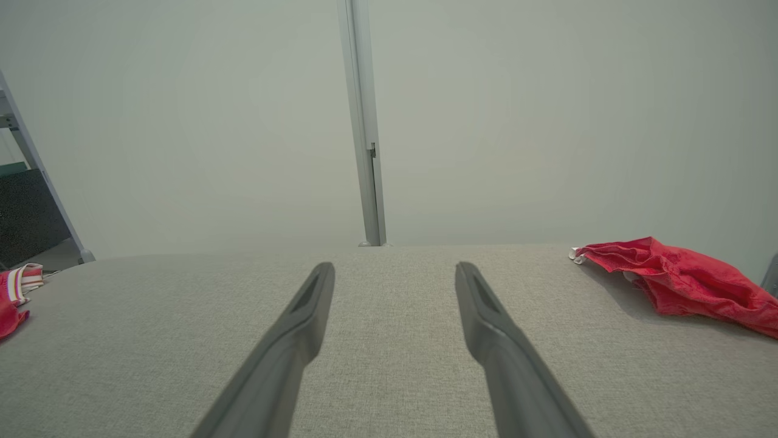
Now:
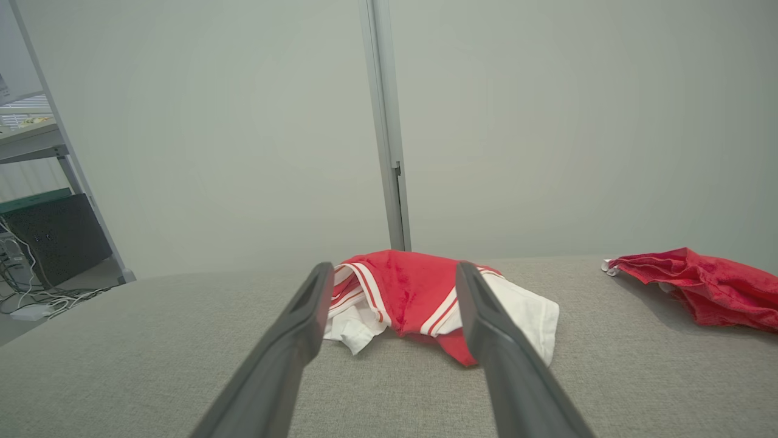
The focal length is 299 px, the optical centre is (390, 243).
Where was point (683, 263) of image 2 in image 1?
[647, 252]
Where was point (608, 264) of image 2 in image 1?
[575, 252]
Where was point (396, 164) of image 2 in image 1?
[371, 146]
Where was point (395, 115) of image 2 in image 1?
[371, 94]
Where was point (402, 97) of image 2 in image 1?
[378, 74]
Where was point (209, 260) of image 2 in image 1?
[174, 241]
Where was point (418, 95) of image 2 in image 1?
[395, 72]
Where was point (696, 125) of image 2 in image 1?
[669, 117]
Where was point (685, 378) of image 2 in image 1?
[643, 366]
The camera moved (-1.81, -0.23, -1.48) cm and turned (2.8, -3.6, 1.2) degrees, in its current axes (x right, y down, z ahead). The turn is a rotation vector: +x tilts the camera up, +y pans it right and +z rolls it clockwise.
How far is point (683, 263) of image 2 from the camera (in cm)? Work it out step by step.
Match in image 1: (647, 252)
Lens distortion: too large to triangulate
Depth ~ 28.9 cm
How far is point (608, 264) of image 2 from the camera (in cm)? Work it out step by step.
Match in image 1: (575, 252)
Lens distortion: small
Without the rotation = (575, 252) rotated by (-2.8, 3.6, -1.2) degrees = (603, 263)
Disparity in x = 603 - 608 = -5 px, too small to triangulate
Depth ~ 40.5 cm
